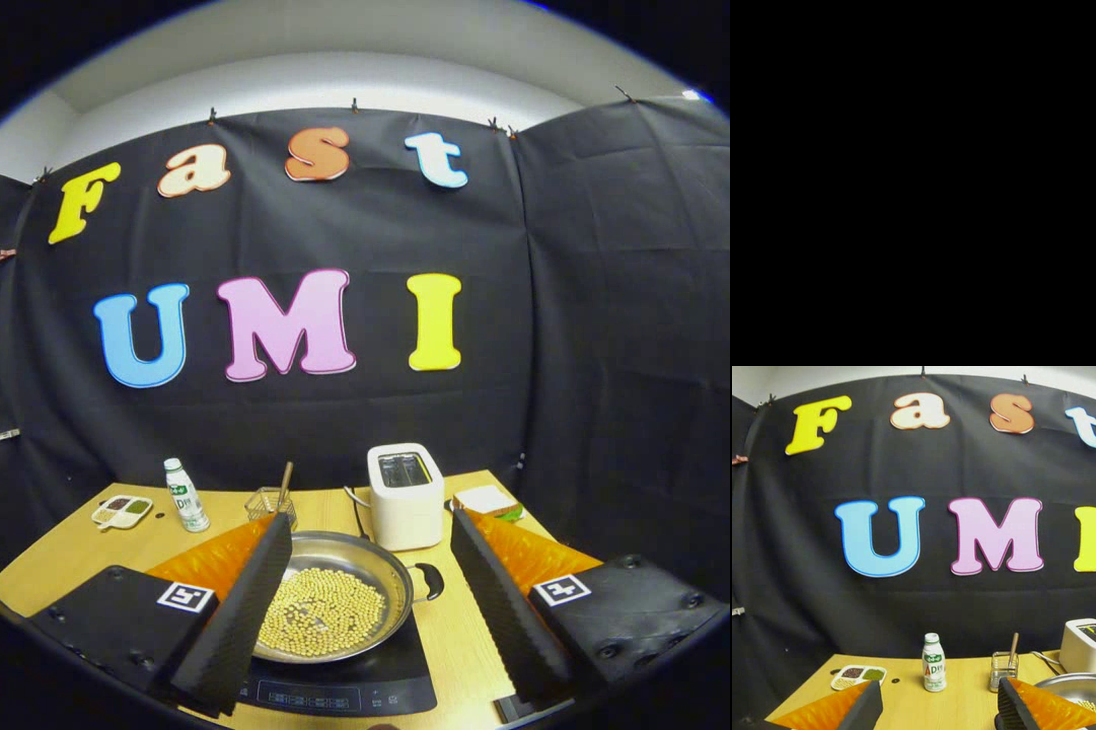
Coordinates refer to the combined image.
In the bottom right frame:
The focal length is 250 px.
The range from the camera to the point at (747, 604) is 831 millimetres.
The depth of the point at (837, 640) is 846 millimetres.
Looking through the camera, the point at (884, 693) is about 573 millimetres away.
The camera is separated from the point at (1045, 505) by 828 millimetres.
